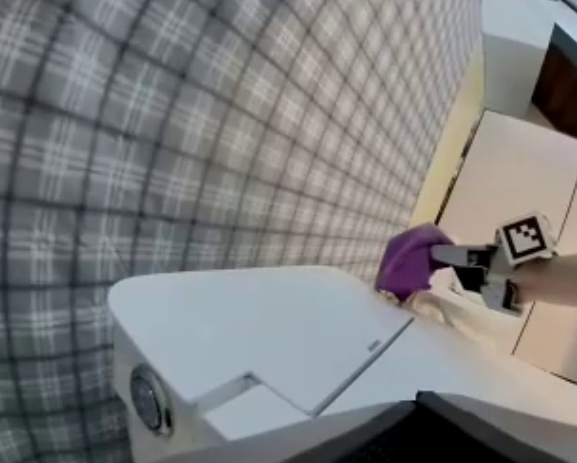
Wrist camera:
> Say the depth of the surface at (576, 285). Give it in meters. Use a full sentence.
In this image, the depth of the surface at (576, 285) is roughly 0.229 m.
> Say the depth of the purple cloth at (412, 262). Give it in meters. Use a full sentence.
In this image, the depth of the purple cloth at (412, 262) is roughly 0.435 m.
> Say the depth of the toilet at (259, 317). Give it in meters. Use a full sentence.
In this image, the depth of the toilet at (259, 317) is roughly 0.263 m.
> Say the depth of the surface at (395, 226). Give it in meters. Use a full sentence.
In this image, the depth of the surface at (395, 226) is roughly 1.160 m.
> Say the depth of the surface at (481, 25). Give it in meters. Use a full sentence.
In this image, the depth of the surface at (481, 25) is roughly 1.082 m.
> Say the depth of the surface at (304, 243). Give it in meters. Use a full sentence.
In this image, the depth of the surface at (304, 243) is roughly 0.669 m.
